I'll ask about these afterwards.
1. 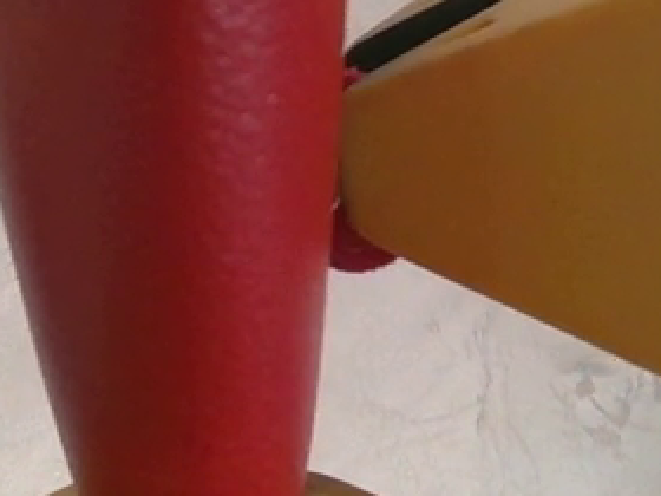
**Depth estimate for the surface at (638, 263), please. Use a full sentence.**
In this image, the depth of the surface at (638, 263) is roughly 2.9 in.

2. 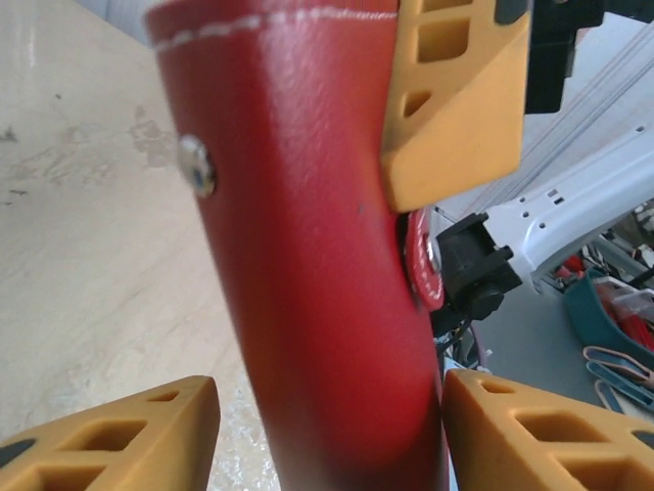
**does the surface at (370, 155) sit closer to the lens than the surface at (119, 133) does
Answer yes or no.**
Yes.

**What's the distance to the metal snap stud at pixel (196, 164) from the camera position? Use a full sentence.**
The metal snap stud at pixel (196, 164) is at a depth of 2.3 in.

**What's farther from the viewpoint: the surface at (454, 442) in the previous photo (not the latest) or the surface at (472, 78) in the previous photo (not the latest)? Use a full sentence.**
Ranking the surface at (454, 442) in the previous photo (not the latest) and the surface at (472, 78) in the previous photo (not the latest) by depth, the farther comes out as the surface at (454, 442) in the previous photo (not the latest).

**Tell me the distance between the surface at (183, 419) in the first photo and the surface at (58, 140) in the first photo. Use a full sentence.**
From the surface at (183, 419) in the first photo to the surface at (58, 140) in the first photo it is 0.6 in.

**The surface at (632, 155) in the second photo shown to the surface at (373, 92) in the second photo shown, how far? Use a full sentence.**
The real-world distance between the surface at (632, 155) in the second photo shown and the surface at (373, 92) in the second photo shown is approximately 15.0 in.

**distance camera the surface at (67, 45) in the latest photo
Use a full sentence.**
The depth at the surface at (67, 45) in the latest photo is 20.6 in.

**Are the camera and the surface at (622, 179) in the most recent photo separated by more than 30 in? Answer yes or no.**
No.

